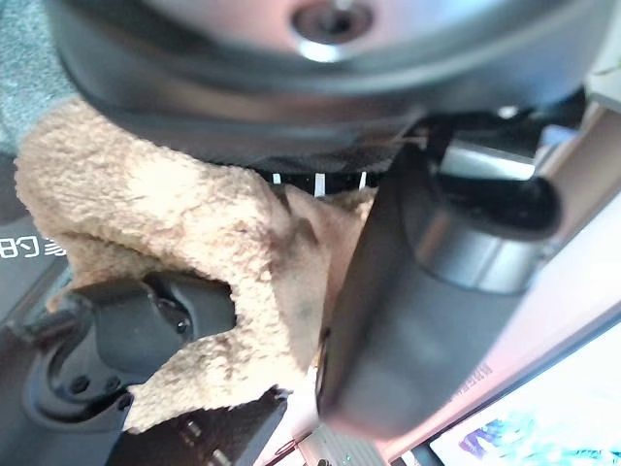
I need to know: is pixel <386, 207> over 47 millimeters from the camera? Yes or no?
yes
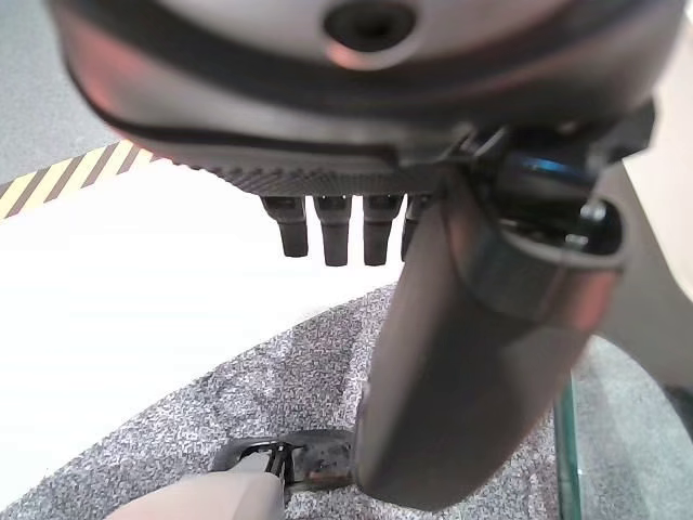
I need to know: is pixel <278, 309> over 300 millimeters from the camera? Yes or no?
yes
